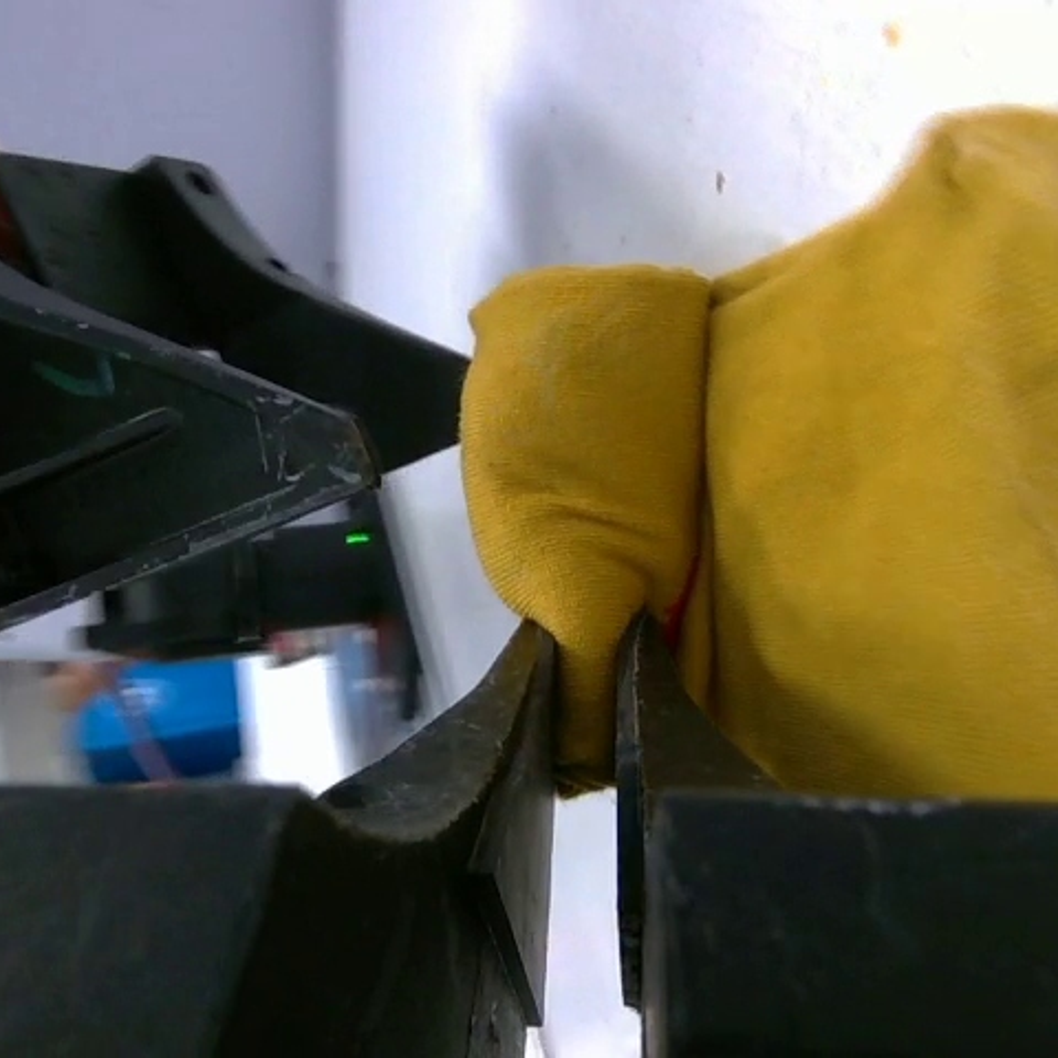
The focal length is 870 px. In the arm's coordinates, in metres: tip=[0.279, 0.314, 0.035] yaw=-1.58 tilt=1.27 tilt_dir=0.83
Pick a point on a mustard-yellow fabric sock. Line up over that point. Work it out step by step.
Mustard-yellow fabric sock: at (977, 446)
Going straight down, the gripper lands at: (636, 626)
Gap right in the image ≈ 0.070 m
Gap up in the image ≈ 0.038 m
Image right, in the arm's axes = (cos(yaw), sin(yaw)) = (cos(-1.58), sin(-1.58)) = (-0.009, -1.000)
Image up, in the arm's axes = (-sin(yaw), cos(yaw)) = (1.000, -0.009)
Move = gap right * image right + gap up * image up = 0.070 * (-0.009, -1.000) + 0.038 * (1.000, -0.009) = (0.037, -0.070) m
New position = tip + move = (0.279, 0.314) + (0.037, -0.070) = (0.316, 0.244) m
Distance to move = sqrt(0.037^2 + (-0.070)^2) = 0.079 m
Already lined up (within 0.02 m)? 0.079 >= 0.02, so no
